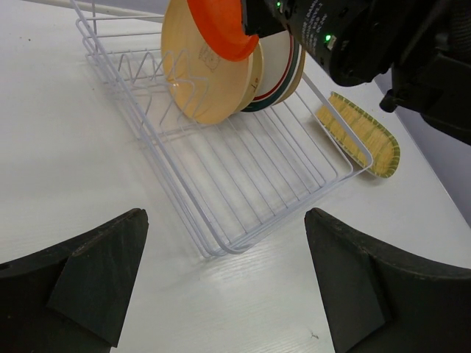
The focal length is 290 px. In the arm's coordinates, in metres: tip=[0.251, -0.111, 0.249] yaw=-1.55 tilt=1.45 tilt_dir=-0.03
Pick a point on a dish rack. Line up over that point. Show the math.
Dish rack: pixel (239, 174)
Spot straight below the gripper: (155, 294)
Error right in the image ≈ 0.109 m
Error up in the image ≈ 0.195 m
Image right, in the arm's axes = (cos(yaw), sin(yaw)) = (cos(-1.55), sin(-1.55)) = (0.021, -1.000)
Image up, in the arm's axes = (-sin(yaw), cos(yaw)) = (1.000, 0.021)
Move = error right × image right + error up × image up = 0.109 × (0.021, -1.000) + 0.195 × (1.000, 0.021) = (0.197, -0.105) m
Target = tip + move = (0.251, -0.111) + (0.197, -0.105) = (0.448, -0.216) m
Distance to move = √(0.197² + (-0.105)²) = 0.223 m
Already lined up (within 0.02 m)? 0.223 ≥ 0.02, so no
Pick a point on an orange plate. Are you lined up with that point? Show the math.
Orange plate: pixel (218, 18)
Spot straight below the gripper: (155, 294)
Error right in the image ≈ 0.006 m
Error up in the image ≈ 0.287 m
Image right, in the arm's axes = (cos(yaw), sin(yaw)) = (cos(-1.55), sin(-1.55)) = (0.021, -1.000)
Image up, in the arm's axes = (-sin(yaw), cos(yaw)) = (1.000, 0.021)
Move = error right × image right + error up × image up = 0.006 × (0.021, -1.000) + 0.287 × (1.000, 0.021) = (0.287, 0.000) m
Target = tip + move = (0.251, -0.111) + (0.287, 0.000) = (0.538, -0.111) m
Distance to move = √(0.287² + 0.000²) = 0.287 m
Lined up (within 0.02 m)? 0.287 ≥ 0.02, so no
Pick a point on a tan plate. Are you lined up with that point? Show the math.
Tan plate: pixel (208, 101)
Spot straight below the gripper: (155, 294)
Error right in the image ≈ 0.029 m
Error up in the image ≈ 0.262 m
Image right, in the arm's axes = (cos(yaw), sin(yaw)) = (cos(-1.55), sin(-1.55)) = (0.021, -1.000)
Image up, in the arm's axes = (-sin(yaw), cos(yaw)) = (1.000, 0.021)
Move = error right × image right + error up × image up = 0.029 × (0.021, -1.000) + 0.262 × (1.000, 0.021) = (0.263, -0.023) m
Target = tip + move = (0.251, -0.111) + (0.263, -0.023) = (0.514, -0.134) m
Distance to move = √(0.263² + (-0.023)²) = 0.264 m
Lined up (within 0.02 m)? 0.264 ≥ 0.02, so no
